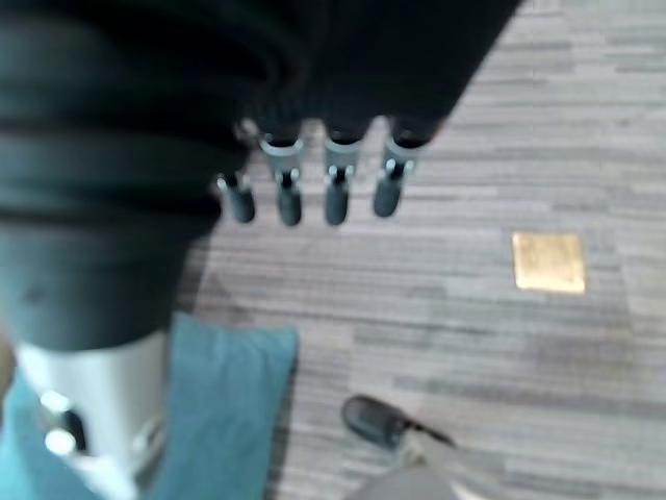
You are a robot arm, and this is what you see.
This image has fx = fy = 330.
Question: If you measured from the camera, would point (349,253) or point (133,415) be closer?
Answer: point (133,415)

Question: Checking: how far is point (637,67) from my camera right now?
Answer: 68.3 centimeters

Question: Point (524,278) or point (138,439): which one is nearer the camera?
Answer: point (138,439)

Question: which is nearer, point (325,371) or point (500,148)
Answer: point (325,371)

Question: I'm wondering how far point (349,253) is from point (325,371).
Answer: 22.5 centimeters

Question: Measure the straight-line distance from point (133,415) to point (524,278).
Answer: 63.9 centimeters

